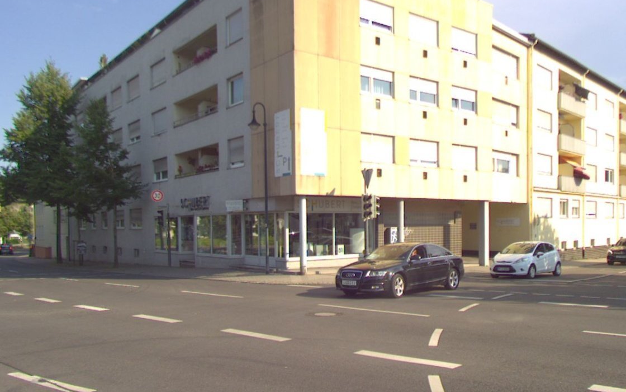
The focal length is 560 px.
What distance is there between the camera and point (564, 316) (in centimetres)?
1033

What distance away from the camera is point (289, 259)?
23468mm

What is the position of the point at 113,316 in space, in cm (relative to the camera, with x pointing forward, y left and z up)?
(1140, 403, -238)

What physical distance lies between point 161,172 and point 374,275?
2240cm

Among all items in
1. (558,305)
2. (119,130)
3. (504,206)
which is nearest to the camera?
(558,305)

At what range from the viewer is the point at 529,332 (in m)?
8.61

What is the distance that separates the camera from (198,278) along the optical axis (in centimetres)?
2393

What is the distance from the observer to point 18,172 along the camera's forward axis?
138ft

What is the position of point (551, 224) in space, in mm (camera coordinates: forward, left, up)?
(34993, -15322, -1789)

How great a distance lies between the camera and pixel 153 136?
34079mm

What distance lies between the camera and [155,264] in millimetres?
34122

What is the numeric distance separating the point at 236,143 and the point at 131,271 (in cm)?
1065

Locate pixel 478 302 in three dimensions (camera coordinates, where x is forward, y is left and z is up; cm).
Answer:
(1308, -397, -247)

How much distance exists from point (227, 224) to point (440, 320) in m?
17.6

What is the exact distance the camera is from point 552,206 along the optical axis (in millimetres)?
35245

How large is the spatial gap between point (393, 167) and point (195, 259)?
38.2 ft

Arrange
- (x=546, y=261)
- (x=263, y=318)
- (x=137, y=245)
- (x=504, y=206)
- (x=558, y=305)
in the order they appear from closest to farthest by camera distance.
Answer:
(x=263, y=318) < (x=558, y=305) < (x=546, y=261) < (x=504, y=206) < (x=137, y=245)

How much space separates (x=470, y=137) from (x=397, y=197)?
18.4 ft

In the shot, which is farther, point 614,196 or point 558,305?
point 614,196

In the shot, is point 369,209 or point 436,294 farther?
point 369,209

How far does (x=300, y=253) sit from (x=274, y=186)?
2921 mm

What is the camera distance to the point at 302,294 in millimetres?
15788

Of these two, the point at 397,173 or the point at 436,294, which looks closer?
the point at 436,294
